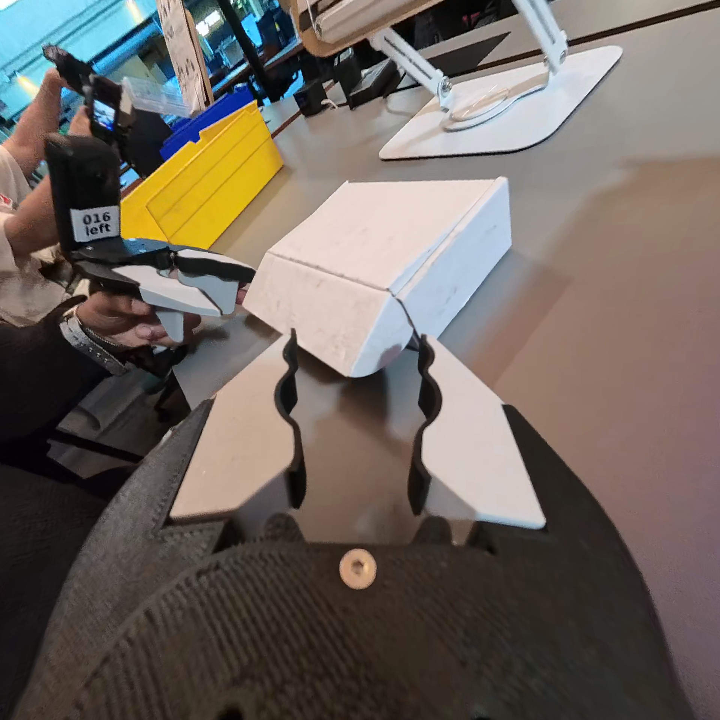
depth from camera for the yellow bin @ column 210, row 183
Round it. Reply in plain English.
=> 19 inches or so.
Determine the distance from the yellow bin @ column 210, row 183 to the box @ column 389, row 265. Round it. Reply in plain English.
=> It's about 19 inches.
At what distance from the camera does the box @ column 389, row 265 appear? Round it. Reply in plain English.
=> Close to 6 inches.
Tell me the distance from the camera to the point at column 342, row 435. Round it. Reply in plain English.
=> That's 8 inches.
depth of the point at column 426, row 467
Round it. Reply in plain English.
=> That's 3 inches.
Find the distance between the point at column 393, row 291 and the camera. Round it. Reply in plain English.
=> Its depth is about 6 inches.
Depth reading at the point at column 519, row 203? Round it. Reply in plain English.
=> 10 inches.
